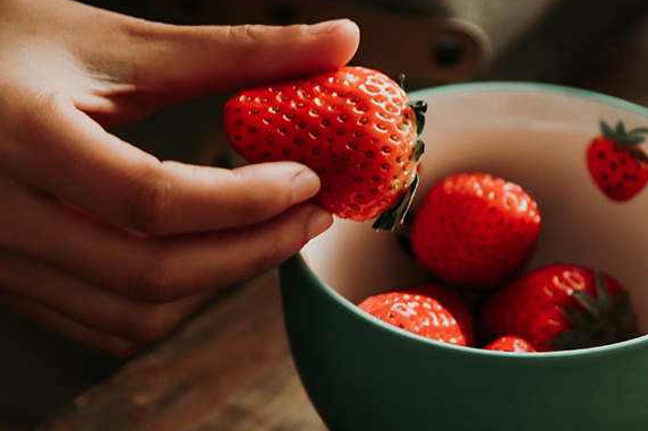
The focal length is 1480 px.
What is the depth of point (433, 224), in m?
0.41
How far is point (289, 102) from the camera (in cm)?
36.8
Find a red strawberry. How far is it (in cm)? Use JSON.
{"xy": [337, 139], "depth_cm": 36.2}
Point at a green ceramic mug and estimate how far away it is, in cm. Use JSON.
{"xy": [580, 391], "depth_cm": 33.8}
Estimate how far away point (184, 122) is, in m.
0.57
